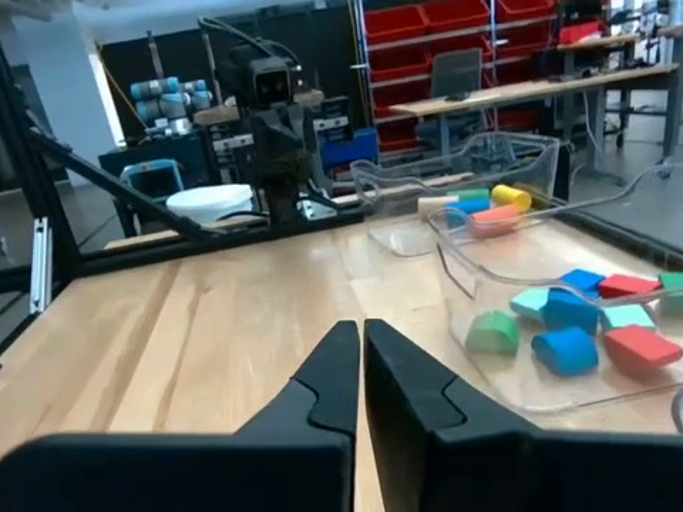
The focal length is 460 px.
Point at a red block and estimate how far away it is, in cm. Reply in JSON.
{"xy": [642, 350], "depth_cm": 31.8}
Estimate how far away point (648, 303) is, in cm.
37.8
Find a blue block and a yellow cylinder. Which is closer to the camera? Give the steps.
Blue block: at (562, 347), depth ≈ 34.1 cm
Yellow cylinder: at (505, 194), depth ≈ 68.0 cm
Depths: 34.1 < 68.0
Closer to the camera: blue block
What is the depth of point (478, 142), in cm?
77.4
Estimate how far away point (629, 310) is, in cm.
36.5
